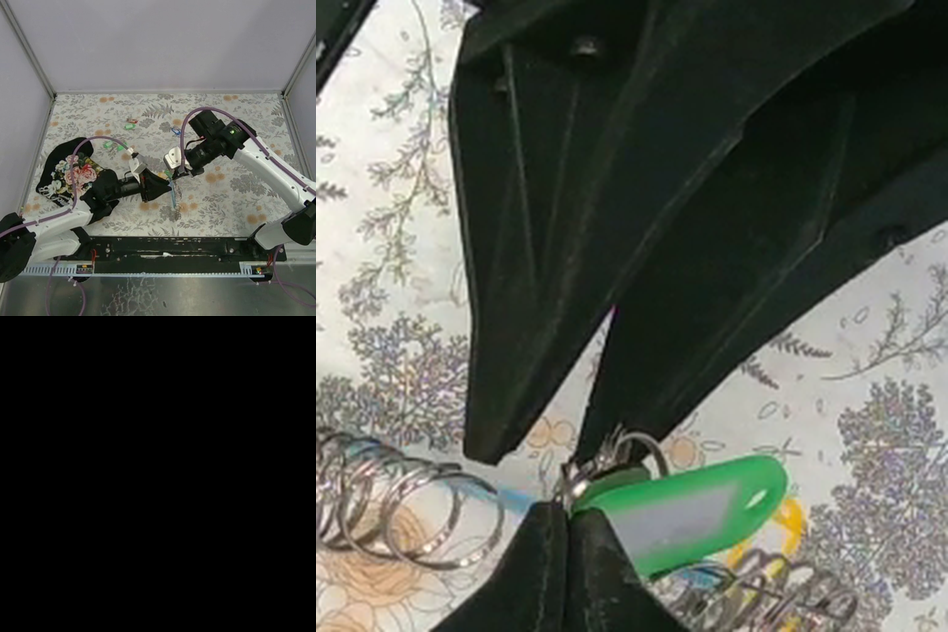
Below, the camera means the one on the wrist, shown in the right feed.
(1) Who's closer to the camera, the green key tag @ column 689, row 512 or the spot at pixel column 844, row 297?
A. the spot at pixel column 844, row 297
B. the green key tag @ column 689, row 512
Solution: B
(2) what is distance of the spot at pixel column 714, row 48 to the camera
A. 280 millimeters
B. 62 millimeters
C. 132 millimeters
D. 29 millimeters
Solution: C
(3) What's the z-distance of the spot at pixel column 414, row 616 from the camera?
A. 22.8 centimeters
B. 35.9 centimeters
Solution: B
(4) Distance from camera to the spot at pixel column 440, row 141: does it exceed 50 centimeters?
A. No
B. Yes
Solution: A
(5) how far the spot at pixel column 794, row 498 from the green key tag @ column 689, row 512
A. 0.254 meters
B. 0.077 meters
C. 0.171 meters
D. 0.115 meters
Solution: A
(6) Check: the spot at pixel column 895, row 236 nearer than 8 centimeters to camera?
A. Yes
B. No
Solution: B
